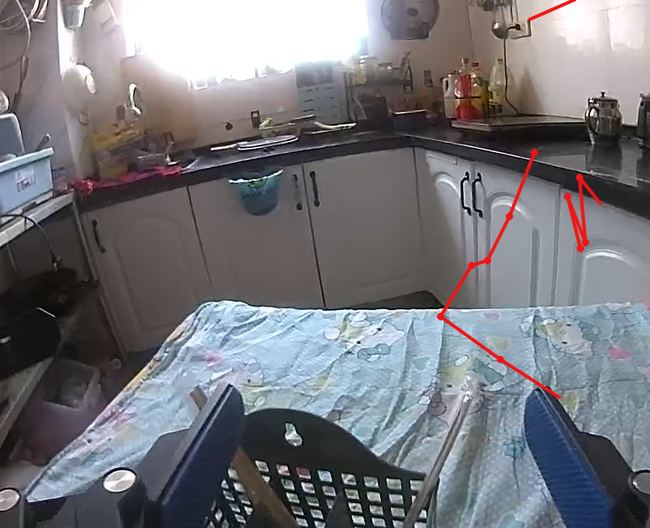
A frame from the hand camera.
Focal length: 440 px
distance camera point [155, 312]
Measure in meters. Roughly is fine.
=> 1.6 m
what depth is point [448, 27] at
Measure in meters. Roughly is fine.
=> 1.9 m
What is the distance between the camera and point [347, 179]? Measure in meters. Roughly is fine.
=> 1.5 m
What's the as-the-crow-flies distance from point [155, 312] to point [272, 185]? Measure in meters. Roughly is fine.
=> 0.7 m
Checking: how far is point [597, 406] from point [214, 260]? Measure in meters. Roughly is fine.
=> 1.4 m
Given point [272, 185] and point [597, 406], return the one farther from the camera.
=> point [272, 185]
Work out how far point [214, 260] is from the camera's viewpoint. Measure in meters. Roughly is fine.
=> 1.5 m
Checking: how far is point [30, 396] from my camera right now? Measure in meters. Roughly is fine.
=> 1.0 m
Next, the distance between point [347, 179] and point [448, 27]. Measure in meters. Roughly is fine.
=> 1.0 m
